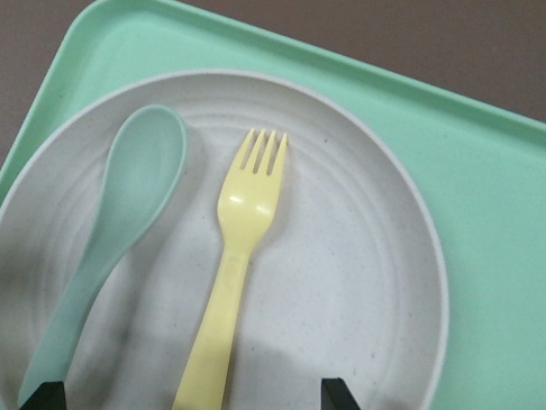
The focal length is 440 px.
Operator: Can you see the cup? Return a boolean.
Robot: false
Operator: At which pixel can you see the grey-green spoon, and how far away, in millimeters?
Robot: (109, 245), 187 millimetres
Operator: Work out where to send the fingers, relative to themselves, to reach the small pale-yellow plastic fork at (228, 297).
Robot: Head 13 millimetres right, 29 millimetres up and 31 millimetres forward.
